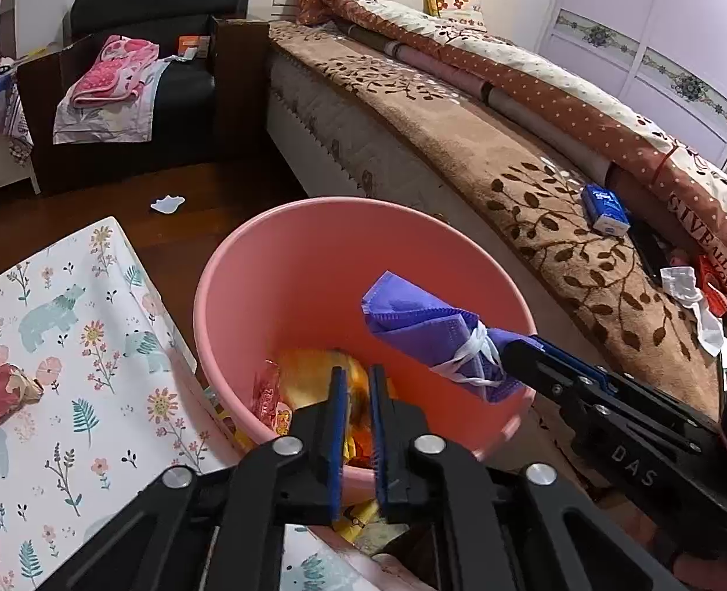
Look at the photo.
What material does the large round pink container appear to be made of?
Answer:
Smooth plastic
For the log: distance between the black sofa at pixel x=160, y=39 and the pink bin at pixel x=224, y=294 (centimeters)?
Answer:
151.3
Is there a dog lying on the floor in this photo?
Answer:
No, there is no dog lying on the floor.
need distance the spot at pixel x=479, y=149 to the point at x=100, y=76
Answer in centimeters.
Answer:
116.1
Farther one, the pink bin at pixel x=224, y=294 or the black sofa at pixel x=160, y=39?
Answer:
black sofa
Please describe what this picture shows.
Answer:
A black gripper holds a bundled purple item tied with white strands over a pink bin containing colorful wrappers, in a room with a patterned tablecloth, a dark armchair and a long seat or bed with a brown leaf-patterned cover.
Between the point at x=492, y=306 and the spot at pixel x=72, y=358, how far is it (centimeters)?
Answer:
31.2
